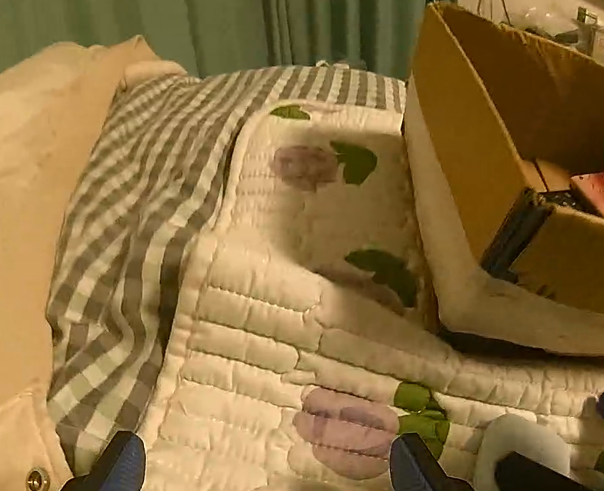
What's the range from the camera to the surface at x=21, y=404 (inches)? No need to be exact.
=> 5 inches
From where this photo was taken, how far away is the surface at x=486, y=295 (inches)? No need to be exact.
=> 6 inches
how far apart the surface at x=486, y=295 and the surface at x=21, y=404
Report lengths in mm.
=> 181 millimetres
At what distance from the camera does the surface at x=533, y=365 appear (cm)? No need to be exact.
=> 18 centimetres
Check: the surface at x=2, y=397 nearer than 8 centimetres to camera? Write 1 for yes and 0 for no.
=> 0
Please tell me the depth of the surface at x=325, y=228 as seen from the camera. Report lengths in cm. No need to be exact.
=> 24 centimetres
